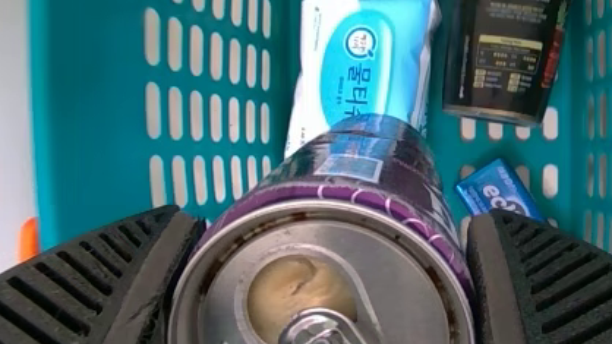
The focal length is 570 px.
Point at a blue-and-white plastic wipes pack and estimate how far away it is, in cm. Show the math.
Position in the image: (369, 21)
Opposite edges: (301, 55), (429, 70)
Size in pixels = sqrt((429 - 301)^2 + (70 - 55)^2) = 129 px
True size ≈ 7.8 cm
Distance = focal length * true size / size in pixels = 570 * 7.8 / 129 = 34.5 cm
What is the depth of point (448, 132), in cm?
38.1
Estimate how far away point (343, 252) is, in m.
0.102
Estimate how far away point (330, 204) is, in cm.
10.0
